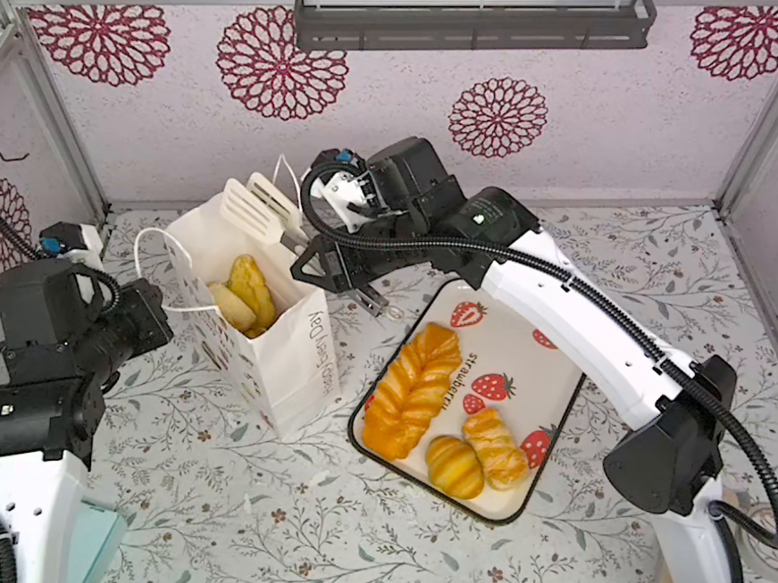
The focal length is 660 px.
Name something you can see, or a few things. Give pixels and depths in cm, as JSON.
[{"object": "long braided orange bread", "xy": [406, 401], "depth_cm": 95.5}, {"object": "yellow bun", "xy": [455, 467], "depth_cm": 87.4}, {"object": "twisted bread", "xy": [504, 463], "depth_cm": 88.1}, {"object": "white tray black rim", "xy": [457, 401], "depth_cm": 98.8}]
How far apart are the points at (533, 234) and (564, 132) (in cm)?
65.9
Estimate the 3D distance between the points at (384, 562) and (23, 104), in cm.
87.7
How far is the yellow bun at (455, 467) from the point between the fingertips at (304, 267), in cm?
33.7
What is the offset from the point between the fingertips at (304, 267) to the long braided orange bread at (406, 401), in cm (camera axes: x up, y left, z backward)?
-19.2, -12.6, -17.8
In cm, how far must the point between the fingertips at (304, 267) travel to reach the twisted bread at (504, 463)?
37.7
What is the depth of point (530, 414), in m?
0.957
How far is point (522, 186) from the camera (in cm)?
127.4
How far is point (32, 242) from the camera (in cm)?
106.8
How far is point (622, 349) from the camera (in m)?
0.534
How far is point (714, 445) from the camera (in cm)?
57.5
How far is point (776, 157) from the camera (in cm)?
115.5
